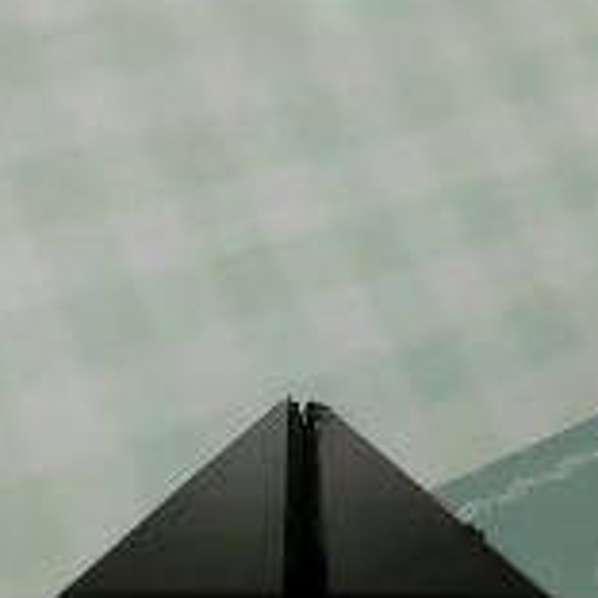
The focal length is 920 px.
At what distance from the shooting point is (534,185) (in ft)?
1.863

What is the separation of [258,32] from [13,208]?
172 mm

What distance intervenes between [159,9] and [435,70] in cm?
16.8

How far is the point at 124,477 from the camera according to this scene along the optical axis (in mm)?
434

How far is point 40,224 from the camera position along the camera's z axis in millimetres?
455

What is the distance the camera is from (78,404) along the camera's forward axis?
438 millimetres

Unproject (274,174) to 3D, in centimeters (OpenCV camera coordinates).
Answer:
(-1.4, -6.8, 50.4)

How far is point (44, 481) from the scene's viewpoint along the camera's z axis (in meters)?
0.421

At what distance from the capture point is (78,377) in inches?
17.40

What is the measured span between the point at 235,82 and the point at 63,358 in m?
0.180

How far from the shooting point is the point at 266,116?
1.675 feet

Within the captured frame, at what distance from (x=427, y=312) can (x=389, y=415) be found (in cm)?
6.6

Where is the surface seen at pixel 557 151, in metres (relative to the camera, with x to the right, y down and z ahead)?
(0.165, -0.094, 0.582)

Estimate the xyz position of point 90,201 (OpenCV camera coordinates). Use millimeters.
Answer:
(-105, -49, 466)

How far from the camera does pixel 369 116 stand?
1.750 ft

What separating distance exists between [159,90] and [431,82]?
167mm

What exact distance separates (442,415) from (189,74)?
0.231 metres

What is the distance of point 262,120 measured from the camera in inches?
20.03
